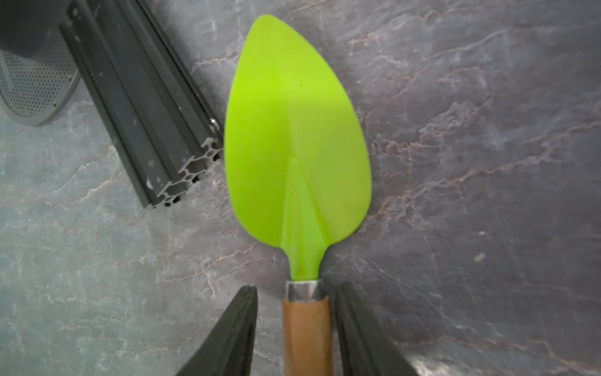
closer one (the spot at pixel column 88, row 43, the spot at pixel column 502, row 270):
The spot at pixel column 502, row 270.
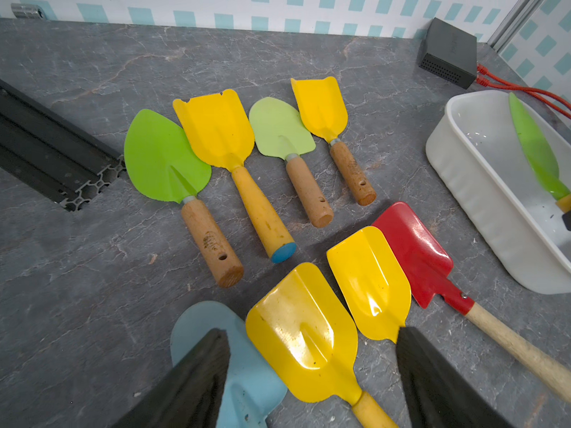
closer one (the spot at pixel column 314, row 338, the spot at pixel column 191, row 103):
The spot at pixel column 314, row 338.
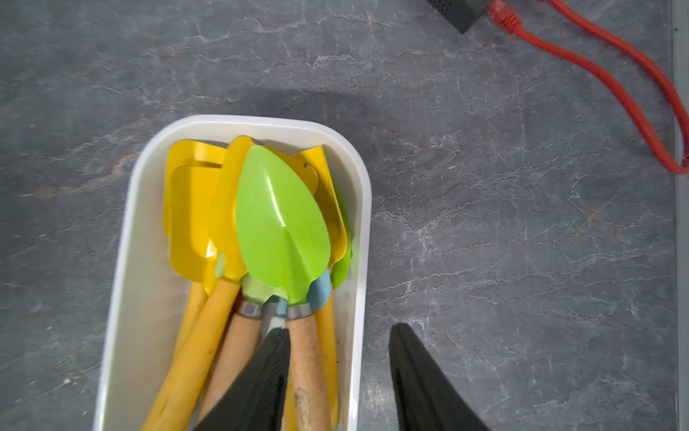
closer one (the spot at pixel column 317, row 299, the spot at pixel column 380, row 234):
The spot at pixel column 317, row 299.
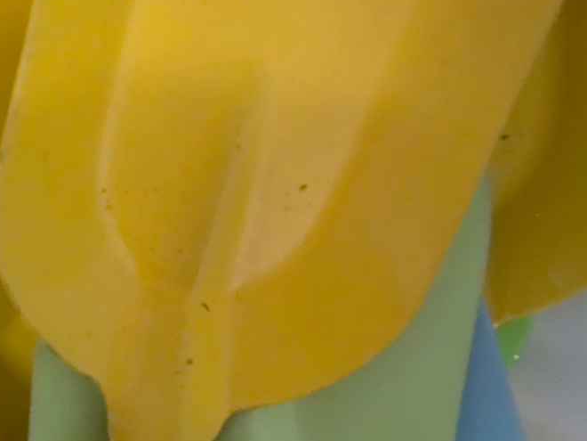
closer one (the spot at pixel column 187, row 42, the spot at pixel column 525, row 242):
The spot at pixel column 187, row 42.
